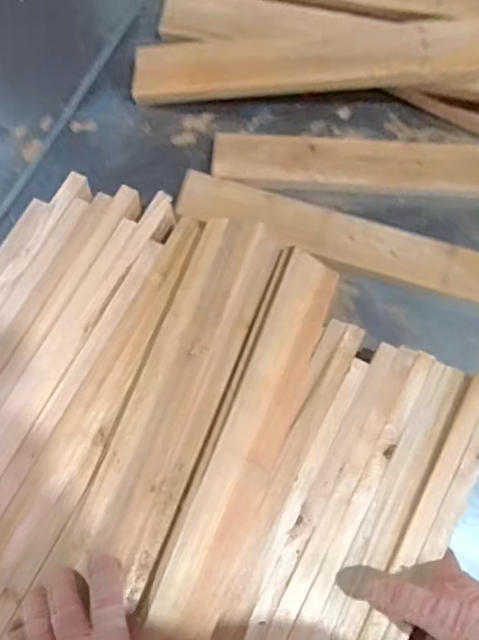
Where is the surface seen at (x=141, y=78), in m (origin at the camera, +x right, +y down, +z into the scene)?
(-0.123, -0.289, 0.750)

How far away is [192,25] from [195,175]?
20.7cm

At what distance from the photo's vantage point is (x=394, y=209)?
71.7 centimetres

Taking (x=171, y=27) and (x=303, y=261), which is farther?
(x=171, y=27)

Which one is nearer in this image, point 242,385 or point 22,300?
point 242,385

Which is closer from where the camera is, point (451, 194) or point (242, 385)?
point (242, 385)

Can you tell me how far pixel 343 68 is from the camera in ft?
2.386

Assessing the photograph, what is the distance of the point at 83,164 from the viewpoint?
71.3 cm

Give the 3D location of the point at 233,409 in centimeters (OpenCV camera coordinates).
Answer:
(-0.6, 8.3, 49.5)

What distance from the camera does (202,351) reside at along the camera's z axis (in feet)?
1.691

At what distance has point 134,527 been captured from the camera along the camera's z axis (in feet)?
1.471

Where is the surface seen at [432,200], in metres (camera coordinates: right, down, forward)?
(0.233, -0.138, 0.715)

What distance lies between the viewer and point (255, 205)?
67.2cm

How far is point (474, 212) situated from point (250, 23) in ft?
1.179

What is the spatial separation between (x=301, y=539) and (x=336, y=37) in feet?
1.905

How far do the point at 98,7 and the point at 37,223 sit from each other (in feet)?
1.253

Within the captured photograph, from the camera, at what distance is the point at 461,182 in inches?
28.35

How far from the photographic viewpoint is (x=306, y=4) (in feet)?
2.460

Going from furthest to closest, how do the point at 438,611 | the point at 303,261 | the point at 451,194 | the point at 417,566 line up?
the point at 451,194 → the point at 303,261 → the point at 417,566 → the point at 438,611

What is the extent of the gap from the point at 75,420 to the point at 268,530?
0.212 metres

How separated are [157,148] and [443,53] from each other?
0.344m

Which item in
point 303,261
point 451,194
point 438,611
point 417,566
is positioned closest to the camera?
point 438,611

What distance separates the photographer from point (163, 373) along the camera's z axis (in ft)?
1.698
